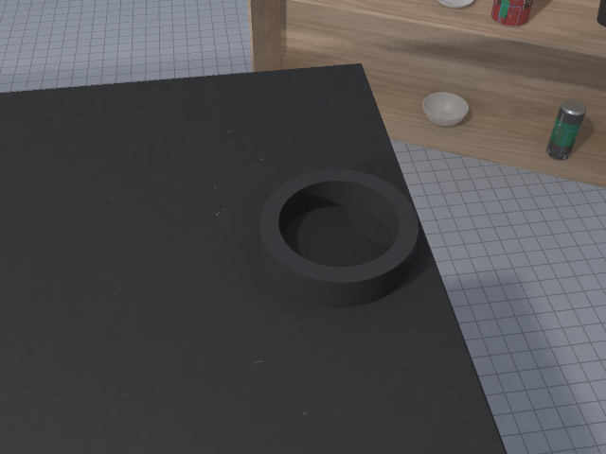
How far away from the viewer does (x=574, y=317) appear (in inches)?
50.43

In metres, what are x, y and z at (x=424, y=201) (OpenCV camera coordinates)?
(0.258, -0.053, 1.491)

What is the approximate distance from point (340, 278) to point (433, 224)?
1.064 metres

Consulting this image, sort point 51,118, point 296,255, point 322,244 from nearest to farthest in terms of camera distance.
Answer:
point 296,255, point 322,244, point 51,118

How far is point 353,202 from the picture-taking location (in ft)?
1.575

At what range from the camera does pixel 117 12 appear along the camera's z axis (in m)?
2.036

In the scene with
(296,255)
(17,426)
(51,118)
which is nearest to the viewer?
(17,426)

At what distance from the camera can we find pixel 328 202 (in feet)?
1.582

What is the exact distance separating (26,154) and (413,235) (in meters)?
0.294

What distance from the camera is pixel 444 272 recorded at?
1.354m

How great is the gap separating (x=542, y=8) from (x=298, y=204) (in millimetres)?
1167

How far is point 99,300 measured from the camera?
42.8 centimetres

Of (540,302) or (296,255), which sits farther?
(540,302)

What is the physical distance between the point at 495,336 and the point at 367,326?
35.47 inches

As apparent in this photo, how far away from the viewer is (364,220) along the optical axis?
1.561 feet

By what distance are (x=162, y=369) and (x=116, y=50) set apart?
1657mm

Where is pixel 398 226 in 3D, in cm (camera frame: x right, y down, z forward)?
(6.0, 0.0, 44.6)

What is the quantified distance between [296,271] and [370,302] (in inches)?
1.99

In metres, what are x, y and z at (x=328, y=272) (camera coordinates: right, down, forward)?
(0.015, 0.027, 0.412)

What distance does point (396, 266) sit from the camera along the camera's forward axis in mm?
416

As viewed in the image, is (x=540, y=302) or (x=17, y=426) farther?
(x=540, y=302)

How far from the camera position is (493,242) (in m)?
1.409

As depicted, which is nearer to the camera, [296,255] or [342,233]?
[296,255]
